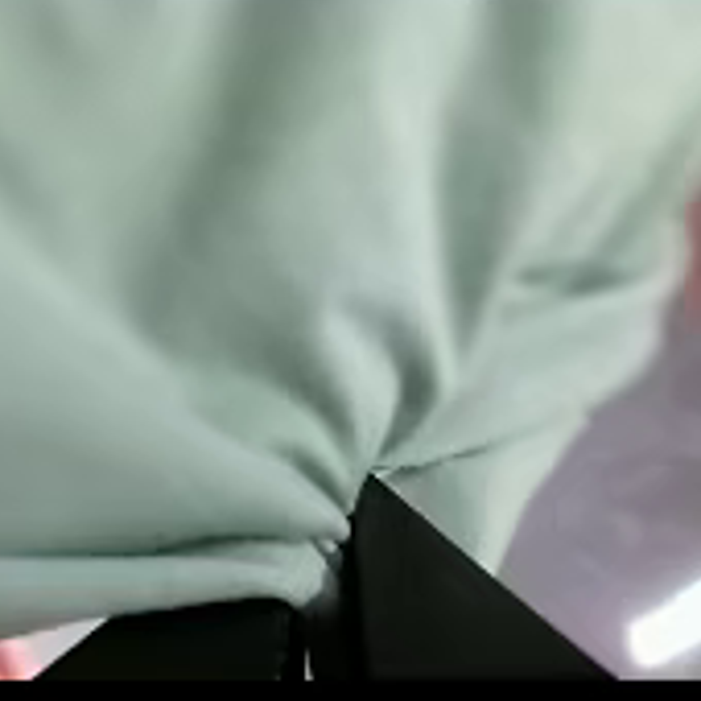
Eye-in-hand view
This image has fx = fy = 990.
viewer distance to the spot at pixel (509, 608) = 115 millimetres
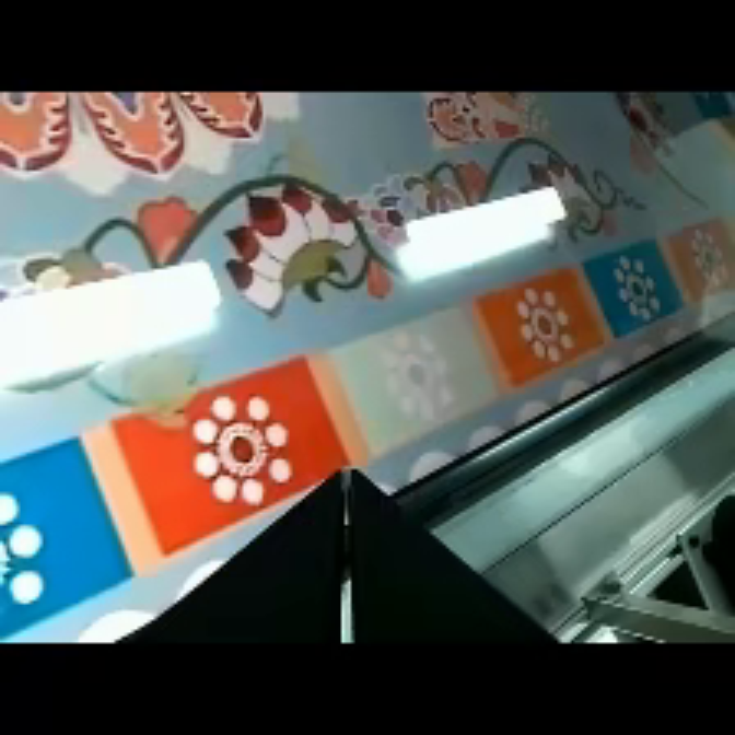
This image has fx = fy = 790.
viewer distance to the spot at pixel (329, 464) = 472 millimetres
